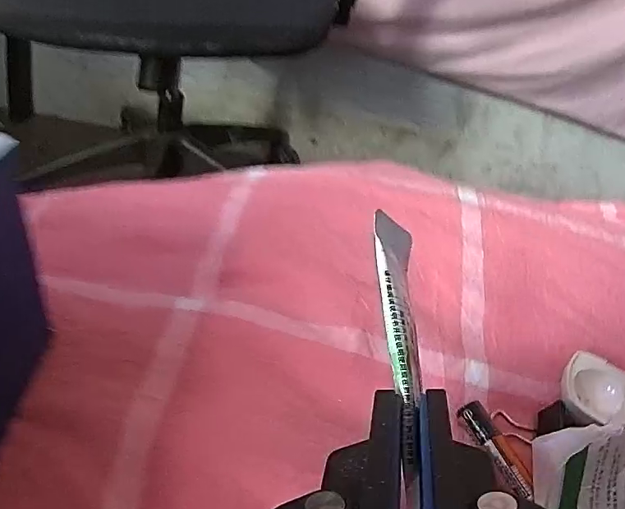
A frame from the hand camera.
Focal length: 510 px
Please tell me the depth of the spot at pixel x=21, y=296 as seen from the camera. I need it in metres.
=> about 0.131 metres
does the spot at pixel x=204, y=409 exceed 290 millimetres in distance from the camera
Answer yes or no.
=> no
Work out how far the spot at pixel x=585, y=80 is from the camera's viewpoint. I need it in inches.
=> about 36.3 inches
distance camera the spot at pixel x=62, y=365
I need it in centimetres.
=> about 14.8 centimetres
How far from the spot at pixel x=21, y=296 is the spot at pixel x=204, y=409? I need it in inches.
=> about 2.5 inches
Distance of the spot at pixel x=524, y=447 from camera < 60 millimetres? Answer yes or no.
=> no
